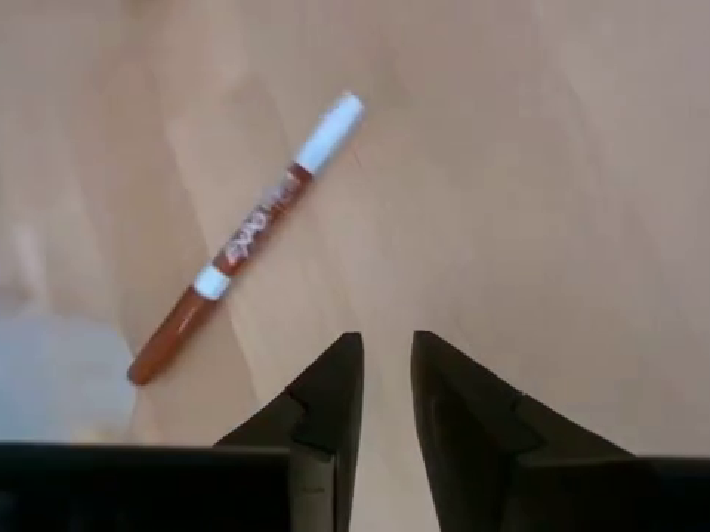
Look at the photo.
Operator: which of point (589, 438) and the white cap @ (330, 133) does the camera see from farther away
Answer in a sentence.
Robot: Depth comparison of point (589, 438) and the white cap @ (330, 133): the farther is the white cap @ (330, 133).
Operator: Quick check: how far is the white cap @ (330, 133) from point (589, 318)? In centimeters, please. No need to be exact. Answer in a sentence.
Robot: A string stretched from the white cap @ (330, 133) to point (589, 318) would measure 11 centimeters.
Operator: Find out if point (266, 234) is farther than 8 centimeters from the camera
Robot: yes
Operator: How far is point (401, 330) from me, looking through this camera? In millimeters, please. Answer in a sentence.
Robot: The distance from the camera to point (401, 330) is 166 millimeters.
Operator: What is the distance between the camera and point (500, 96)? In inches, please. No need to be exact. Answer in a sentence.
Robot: The distance between the lens and point (500, 96) is 6 inches.
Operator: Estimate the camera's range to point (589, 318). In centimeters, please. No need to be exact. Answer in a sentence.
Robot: In this image, the depth of point (589, 318) is roughly 15 centimeters.
